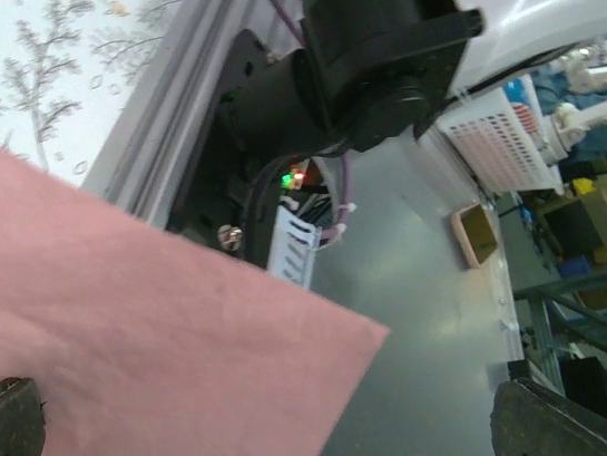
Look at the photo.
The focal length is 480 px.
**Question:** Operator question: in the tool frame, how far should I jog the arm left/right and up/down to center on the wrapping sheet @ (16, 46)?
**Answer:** left: 12.0cm / up: 5.5cm

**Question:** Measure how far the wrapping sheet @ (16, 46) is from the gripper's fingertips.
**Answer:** 21.6cm

